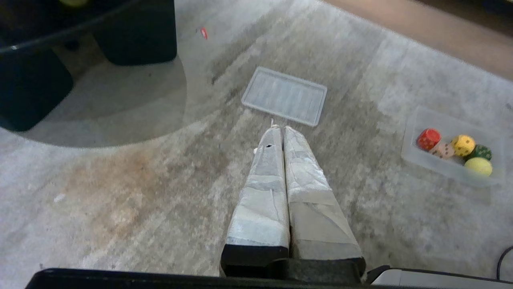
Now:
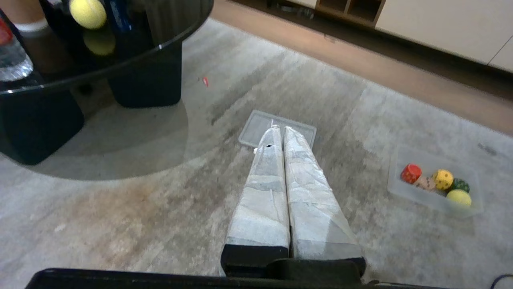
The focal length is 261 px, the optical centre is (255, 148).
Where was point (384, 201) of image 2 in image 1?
[396, 169]
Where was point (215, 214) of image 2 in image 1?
[218, 183]
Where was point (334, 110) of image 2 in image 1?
[348, 65]
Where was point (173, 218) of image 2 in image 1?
[174, 187]
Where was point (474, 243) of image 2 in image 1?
[488, 213]
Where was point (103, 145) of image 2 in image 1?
[96, 108]
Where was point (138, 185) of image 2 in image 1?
[136, 152]
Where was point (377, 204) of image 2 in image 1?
[389, 172]
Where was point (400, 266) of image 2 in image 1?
[409, 236]
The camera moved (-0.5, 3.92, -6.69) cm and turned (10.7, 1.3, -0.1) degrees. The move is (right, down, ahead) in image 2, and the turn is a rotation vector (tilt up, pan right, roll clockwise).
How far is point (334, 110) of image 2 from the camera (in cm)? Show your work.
Match in image 1: (348, 65)
Lens distortion: small
Without the rotation = (348, 65) rotated by (-10.7, -1.3, 0.1) degrees = (338, 117)
Shift in y = 117 − 110 = 7 px, too small to triangulate
Estimated depth ≈ 112.6 cm
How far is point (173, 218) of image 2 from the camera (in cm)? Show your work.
Match in image 1: (174, 187)
Lens distortion: small
Without the rotation = (174, 187) rotated by (-10.7, -1.3, 0.1) degrees = (163, 239)
Shift in y = 239 − 218 = 21 px
Pixels from centre = 239 − 148 = 91 px
Depth = (focal length × move down − pixels from centre × move ahead) ÷ shift = (261 × 3.92 − 91 × (-6.69)) ÷ 21 = (1023.12 − (-608.79)) ÷ 21 = 1631.91 ÷ 21 = 77.7 cm
